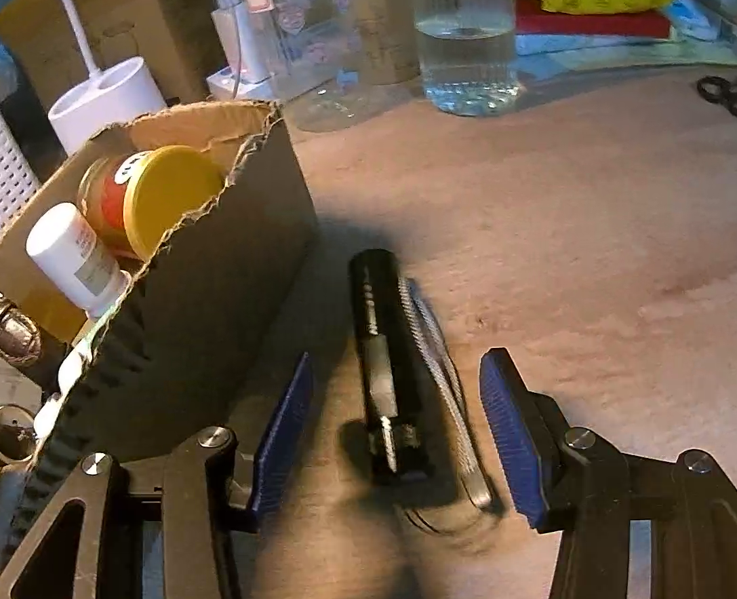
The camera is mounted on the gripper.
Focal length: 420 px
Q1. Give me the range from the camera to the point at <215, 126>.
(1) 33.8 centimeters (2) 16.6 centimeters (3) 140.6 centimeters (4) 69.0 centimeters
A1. 2

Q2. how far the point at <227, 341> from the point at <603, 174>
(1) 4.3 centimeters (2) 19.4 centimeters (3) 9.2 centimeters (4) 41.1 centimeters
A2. 2

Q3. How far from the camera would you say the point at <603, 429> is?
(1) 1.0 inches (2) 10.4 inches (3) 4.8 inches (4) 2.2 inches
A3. 3

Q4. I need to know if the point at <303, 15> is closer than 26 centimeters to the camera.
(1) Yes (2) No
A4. 1

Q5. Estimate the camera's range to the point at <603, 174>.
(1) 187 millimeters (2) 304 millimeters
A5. 1

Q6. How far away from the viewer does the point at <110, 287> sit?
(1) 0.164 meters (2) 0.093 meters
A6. 1

